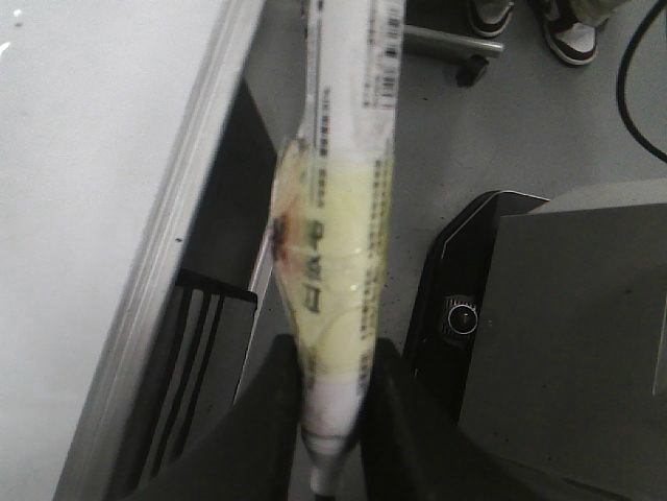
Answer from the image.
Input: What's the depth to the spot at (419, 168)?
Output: Looks like 108.7 cm.
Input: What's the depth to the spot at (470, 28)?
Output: Looks like 111.8 cm.
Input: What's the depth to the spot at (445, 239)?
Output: Looks like 94.5 cm.
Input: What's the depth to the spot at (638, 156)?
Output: Looks like 108.3 cm.
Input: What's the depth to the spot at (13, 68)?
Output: Looks like 18.2 cm.
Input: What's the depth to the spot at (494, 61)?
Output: Looks like 113.4 cm.
